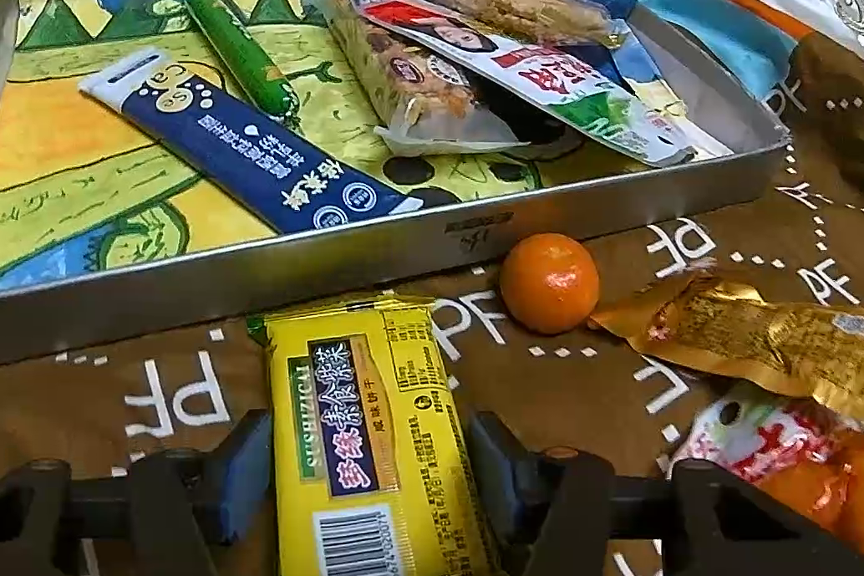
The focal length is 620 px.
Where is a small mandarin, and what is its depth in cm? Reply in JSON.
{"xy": [551, 281], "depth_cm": 19.5}
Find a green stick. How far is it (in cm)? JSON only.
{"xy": [241, 51], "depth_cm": 26.8}
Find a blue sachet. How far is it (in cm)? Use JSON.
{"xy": [241, 151], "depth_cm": 23.5}
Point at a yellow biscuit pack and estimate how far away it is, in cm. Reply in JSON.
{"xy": [379, 452], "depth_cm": 13.8}
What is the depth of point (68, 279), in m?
0.161
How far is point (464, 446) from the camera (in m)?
0.140
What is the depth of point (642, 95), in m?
0.292
